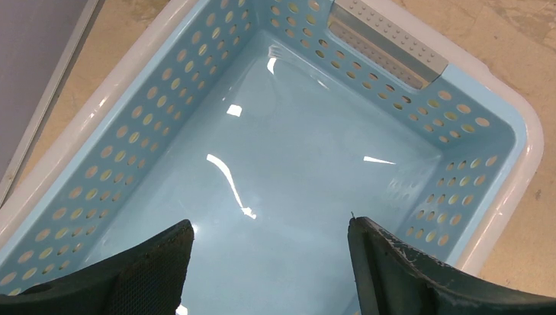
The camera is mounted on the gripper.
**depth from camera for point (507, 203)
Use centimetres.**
Depth: 20 cm.

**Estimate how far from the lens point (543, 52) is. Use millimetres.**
Depth: 330 mm.

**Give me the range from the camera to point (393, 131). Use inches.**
It's 11 in away.

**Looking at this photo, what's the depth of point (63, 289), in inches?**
I'd say 3 in.

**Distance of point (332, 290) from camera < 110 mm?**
No.

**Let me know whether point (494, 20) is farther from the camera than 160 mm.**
Yes.

